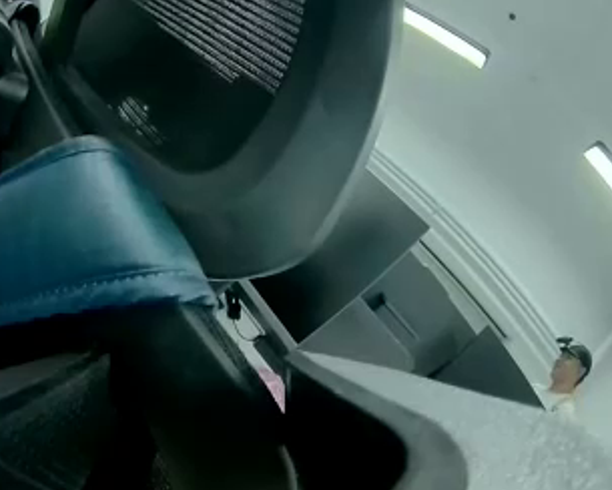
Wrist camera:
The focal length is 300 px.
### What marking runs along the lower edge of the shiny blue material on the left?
A line of stitching

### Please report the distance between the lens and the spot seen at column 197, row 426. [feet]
around 0.3 feet

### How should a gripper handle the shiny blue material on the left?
Gently, without snagging or scratching it

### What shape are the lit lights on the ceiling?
Long, narrow rectangles

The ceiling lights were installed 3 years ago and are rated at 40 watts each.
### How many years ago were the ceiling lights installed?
The ceiling lights were installed 3 years ago.

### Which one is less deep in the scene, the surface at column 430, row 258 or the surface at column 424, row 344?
the surface at column 424, row 344

